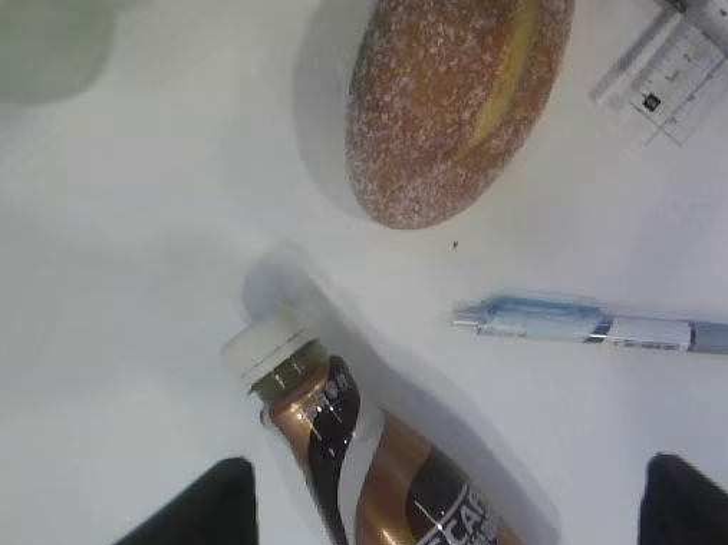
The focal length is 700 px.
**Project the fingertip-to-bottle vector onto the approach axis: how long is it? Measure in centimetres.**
10.3 cm.

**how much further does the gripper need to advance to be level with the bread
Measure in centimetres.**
12.4 cm.

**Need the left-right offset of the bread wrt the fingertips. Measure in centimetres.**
0.2 cm right.

